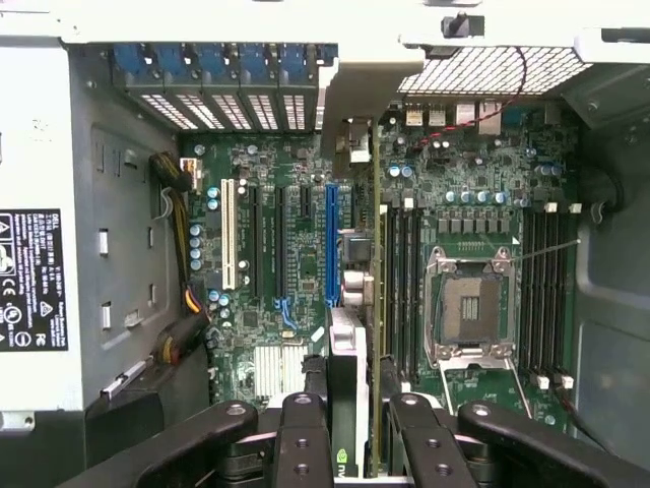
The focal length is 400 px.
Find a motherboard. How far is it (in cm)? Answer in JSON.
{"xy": [472, 198], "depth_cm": 32.9}
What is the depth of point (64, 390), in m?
0.182
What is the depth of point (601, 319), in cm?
31.1
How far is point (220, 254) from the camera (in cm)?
32.5
